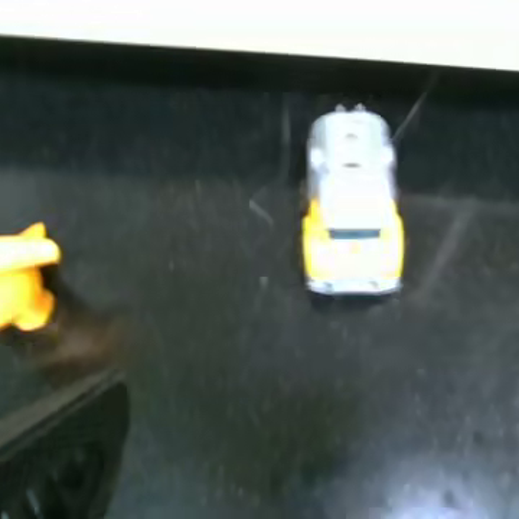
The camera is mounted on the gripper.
Is the yellow-and-grey toy truck at <355, 202> too wide for the robot's fingers, which open to 0.1 m?

No

If we moved the yellow-and-grey toy truck at <355, 202> instead of the camera, which way sideways would it need to go to be horizontally centred in the photo?

left

